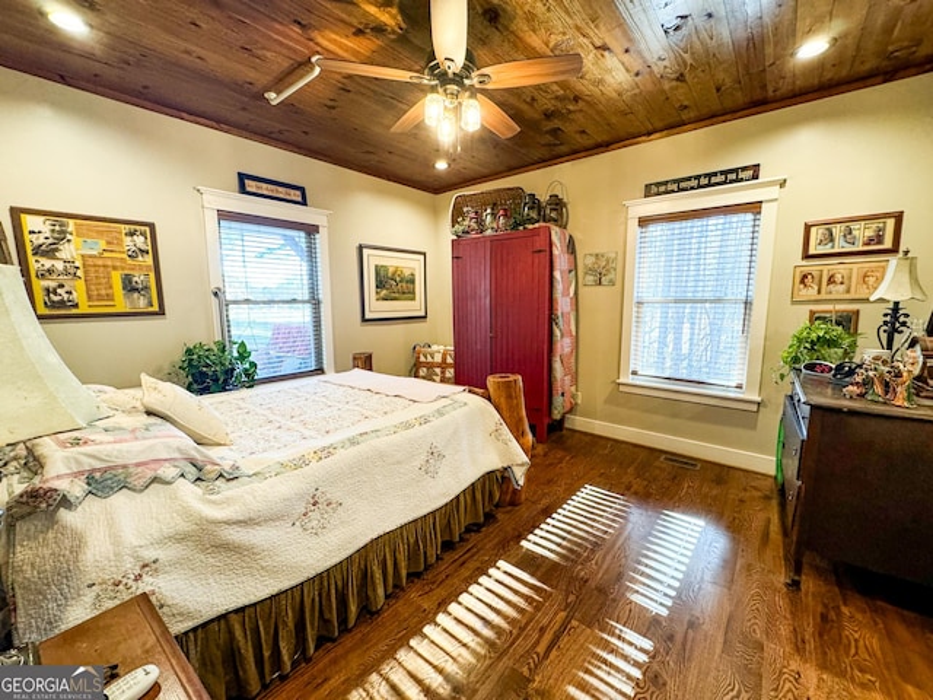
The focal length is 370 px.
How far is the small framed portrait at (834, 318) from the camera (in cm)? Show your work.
Endpoints: (808, 320), (858, 321)
Real size ≈ 32.9 cm
Size in pixels = √((858 - 808)² + (321 - 320)²) = 50 px
Depth = focal length × real size / size in pixels = 370 × 32.9 / 50 = 243.5 cm
